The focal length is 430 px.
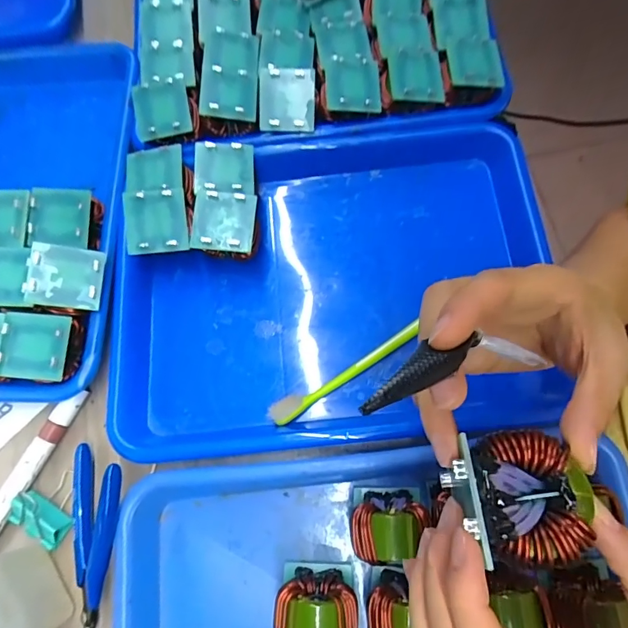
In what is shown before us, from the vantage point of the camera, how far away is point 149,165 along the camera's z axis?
34.8 centimetres

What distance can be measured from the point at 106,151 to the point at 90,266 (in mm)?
144

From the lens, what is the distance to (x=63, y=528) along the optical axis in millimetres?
292

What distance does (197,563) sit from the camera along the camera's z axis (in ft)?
0.928

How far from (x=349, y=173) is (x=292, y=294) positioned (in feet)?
0.405

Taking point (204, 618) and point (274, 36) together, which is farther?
point (274, 36)

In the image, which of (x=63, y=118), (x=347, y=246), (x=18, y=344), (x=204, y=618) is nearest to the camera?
(x=204, y=618)

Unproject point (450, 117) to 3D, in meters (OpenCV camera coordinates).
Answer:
(0.117, -0.166, 0.369)

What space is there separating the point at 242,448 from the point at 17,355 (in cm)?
16.8

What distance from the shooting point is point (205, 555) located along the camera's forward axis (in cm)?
28.4

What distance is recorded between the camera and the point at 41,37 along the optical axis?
45.9 cm

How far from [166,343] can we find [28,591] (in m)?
0.178

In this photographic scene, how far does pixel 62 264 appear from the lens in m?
0.318

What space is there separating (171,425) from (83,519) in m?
0.084

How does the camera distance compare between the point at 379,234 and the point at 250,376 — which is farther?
the point at 379,234

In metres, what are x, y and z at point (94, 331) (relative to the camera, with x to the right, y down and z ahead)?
(-0.164, 0.014, 0.324)

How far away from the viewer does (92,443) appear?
32.4 cm

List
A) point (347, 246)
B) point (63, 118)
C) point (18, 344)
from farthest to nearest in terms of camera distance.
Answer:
point (63, 118) > point (347, 246) > point (18, 344)

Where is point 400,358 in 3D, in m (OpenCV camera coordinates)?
(0.067, 0.035, 0.326)

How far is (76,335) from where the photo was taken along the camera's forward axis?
0.331 meters

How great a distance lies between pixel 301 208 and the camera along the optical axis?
37.8 centimetres

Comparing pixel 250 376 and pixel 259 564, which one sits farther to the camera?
pixel 250 376

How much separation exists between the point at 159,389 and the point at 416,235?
0.242 meters
